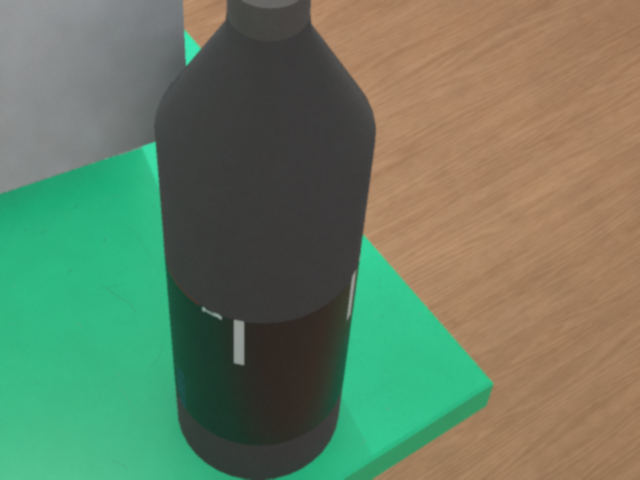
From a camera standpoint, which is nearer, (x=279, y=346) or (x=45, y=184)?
(x=279, y=346)

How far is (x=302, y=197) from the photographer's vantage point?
1.593ft

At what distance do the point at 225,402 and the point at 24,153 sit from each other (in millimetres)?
159

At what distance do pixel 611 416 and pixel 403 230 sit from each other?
1.229ft

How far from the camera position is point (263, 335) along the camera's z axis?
557mm

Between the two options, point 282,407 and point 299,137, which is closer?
point 299,137

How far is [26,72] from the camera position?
1.622 feet

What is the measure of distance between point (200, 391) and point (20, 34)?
0.691ft

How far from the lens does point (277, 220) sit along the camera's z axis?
0.490 metres

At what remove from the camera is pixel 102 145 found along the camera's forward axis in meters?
0.548

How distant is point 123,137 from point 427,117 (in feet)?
4.475

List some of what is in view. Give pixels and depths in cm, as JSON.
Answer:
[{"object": "bottle", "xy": [262, 236], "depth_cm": 49.7}]

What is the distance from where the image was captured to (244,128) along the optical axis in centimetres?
47.1

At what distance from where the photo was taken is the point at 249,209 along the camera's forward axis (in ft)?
1.591

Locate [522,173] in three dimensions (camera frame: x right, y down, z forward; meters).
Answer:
(0.288, -0.095, 1.833)

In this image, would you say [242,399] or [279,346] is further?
[242,399]

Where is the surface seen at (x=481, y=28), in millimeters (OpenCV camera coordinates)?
(250, -328, 1998)

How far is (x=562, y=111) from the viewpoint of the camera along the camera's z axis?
1.906 meters
